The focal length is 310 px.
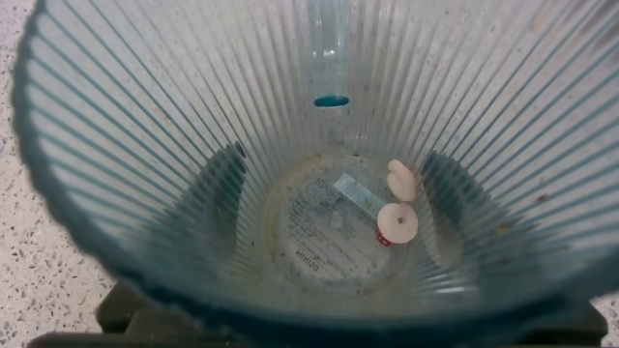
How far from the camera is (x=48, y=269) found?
16.1 cm

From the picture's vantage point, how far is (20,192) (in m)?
0.18

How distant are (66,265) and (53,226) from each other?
0.02 meters

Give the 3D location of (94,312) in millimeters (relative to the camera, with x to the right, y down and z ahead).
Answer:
(-102, 68, 151)

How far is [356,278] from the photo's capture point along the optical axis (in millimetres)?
130

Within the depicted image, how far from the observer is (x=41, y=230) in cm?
16.8

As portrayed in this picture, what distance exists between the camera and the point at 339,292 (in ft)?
0.42

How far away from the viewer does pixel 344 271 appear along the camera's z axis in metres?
0.13

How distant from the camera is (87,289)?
0.509ft

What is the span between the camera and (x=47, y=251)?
0.16 meters

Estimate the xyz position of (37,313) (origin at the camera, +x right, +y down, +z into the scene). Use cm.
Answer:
(-13.3, 7.1, 15.5)

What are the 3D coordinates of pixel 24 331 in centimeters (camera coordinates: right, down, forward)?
(-13.8, 7.8, 15.3)

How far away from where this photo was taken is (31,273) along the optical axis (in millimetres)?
162
